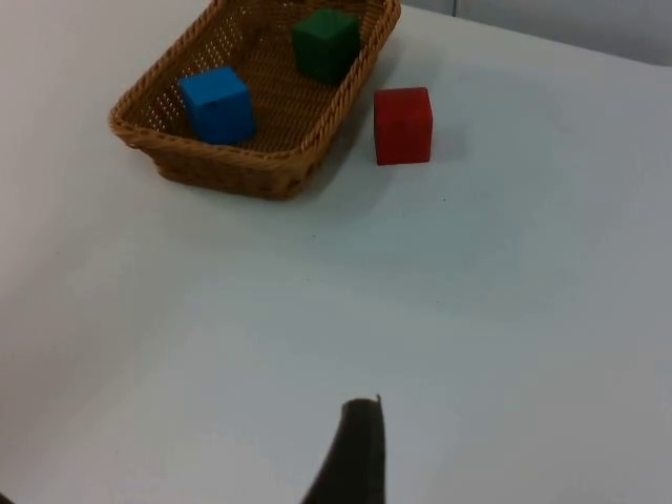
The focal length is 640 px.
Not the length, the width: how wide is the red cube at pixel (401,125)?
50 mm
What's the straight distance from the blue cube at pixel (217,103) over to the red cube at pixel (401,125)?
163 mm
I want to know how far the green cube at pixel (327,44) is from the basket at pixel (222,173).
181 mm
